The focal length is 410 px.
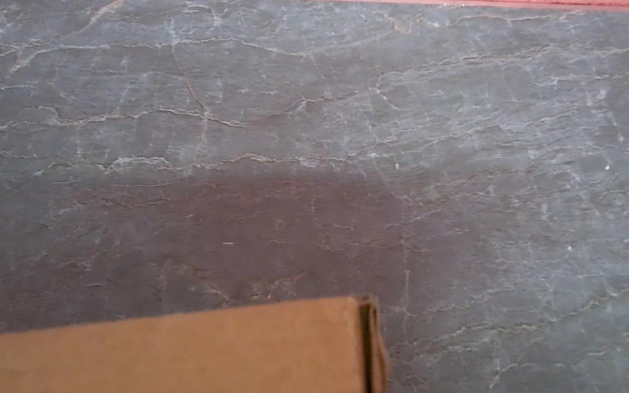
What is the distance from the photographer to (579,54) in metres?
0.286

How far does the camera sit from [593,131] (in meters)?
0.253

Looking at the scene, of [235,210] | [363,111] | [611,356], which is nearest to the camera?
[611,356]

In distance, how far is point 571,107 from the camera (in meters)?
0.265

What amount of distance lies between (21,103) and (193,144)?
142 millimetres

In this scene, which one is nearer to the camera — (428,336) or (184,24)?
(428,336)

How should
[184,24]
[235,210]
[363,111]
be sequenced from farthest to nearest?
1. [184,24]
2. [363,111]
3. [235,210]

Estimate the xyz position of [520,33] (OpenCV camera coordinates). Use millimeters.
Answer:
(160, -118, 303)

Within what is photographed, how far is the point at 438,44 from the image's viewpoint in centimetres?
30.8

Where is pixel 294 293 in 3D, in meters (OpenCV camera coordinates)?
(-0.010, 0.051, 0.233)

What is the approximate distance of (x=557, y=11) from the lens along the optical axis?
12.16 inches

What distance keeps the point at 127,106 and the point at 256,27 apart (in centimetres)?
11.3

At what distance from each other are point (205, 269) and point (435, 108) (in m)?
0.178

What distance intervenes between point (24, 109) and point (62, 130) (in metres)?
0.041

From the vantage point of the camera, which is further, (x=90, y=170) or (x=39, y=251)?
(x=90, y=170)

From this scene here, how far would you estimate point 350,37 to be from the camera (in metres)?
0.324

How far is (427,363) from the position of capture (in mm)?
204

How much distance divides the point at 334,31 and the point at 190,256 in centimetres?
19.5

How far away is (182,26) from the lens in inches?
13.98

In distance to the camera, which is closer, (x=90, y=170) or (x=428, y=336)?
(x=428, y=336)

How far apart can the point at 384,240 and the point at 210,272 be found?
101 mm

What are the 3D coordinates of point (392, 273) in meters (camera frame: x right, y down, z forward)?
(0.045, 0.041, 0.229)

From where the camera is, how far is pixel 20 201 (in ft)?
0.951
